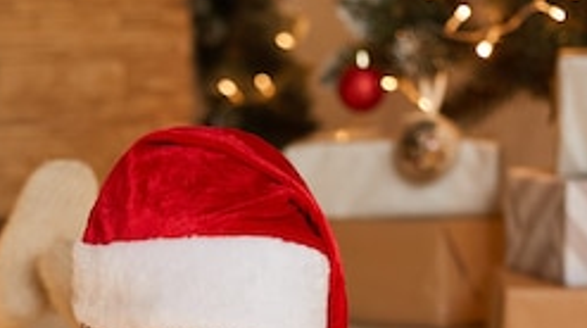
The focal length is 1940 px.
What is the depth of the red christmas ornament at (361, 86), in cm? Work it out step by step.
Edge pixels: (337, 92), (387, 92)
Real size ≈ 7.4 cm
Apparent size = 387 - 337 = 50 px
Distance = focal length · real size / apparent size = 1940 · 7.4 / 50 = 287.1 cm
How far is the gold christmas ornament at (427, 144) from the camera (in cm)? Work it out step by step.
Edge pixels: (425, 112), (425, 184)
Real size ≈ 10.1 cm
Apparent size = 184 - 112 = 72 px
Distance = focal length · real size / apparent size = 1940 · 10.1 / 72 = 272.1 cm
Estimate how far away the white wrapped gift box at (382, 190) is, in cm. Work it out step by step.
Edge pixels: (286, 156), (499, 149)
Real size ≈ 30.3 cm
Apparent size = √((499 - 286)² + (156 - 149)²) = 213 px
Distance = focal length · real size / apparent size = 1940 · 30.3 / 213 = 276.0 cm
